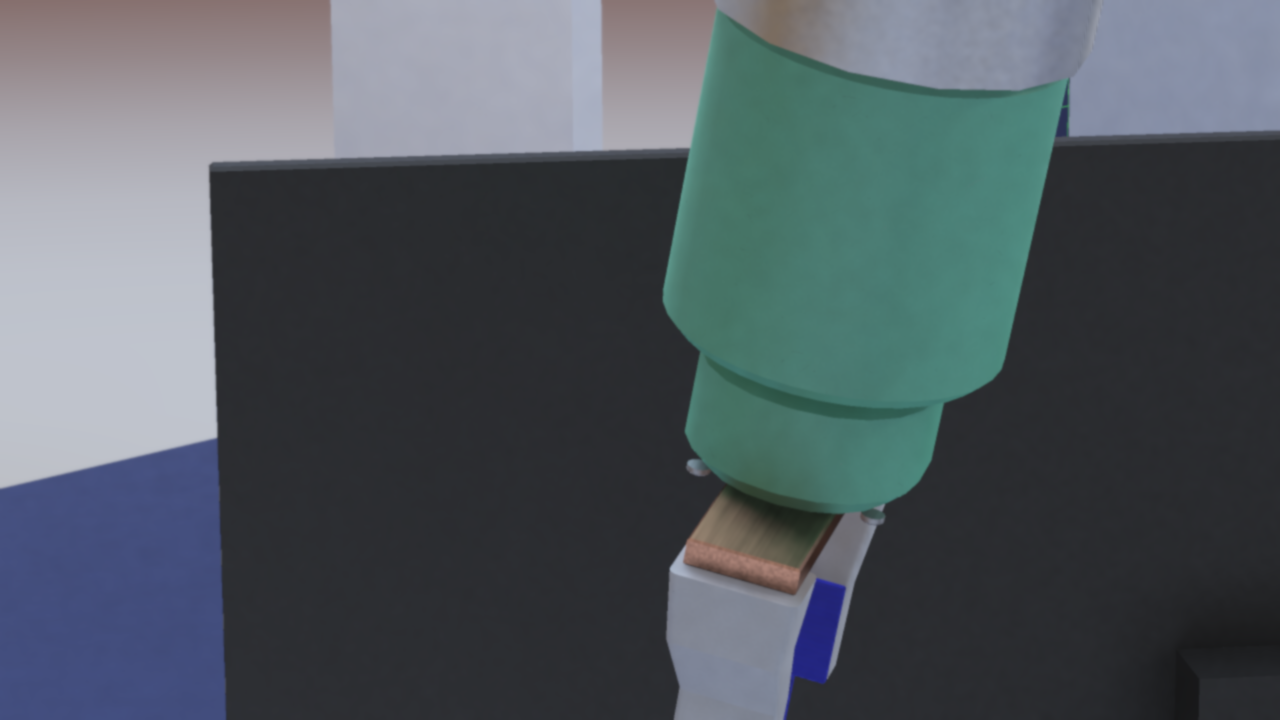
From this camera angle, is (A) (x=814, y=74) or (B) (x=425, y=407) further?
(B) (x=425, y=407)

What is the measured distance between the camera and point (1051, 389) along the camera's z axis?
1102mm

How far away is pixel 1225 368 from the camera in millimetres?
1106

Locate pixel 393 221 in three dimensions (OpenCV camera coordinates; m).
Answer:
(-0.060, -0.033, 1.073)

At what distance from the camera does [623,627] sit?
3.620ft

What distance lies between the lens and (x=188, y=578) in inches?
213.65

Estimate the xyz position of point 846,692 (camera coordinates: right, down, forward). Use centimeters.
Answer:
(5.2, 8.3, 111.4)

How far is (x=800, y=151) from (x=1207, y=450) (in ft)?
0.916

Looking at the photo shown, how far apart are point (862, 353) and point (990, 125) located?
0.052 meters

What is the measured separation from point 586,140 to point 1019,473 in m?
2.467

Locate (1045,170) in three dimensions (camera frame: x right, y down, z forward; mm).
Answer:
(81, -38, 886)

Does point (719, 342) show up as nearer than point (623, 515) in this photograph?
Yes

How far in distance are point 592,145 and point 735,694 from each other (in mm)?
2674

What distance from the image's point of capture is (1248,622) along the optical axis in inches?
44.19

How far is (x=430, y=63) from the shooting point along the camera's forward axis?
3657 mm

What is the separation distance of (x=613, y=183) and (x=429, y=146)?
260.8cm

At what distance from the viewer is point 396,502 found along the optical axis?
1089 mm

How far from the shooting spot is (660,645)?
1.106 metres

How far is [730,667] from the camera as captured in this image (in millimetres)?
890
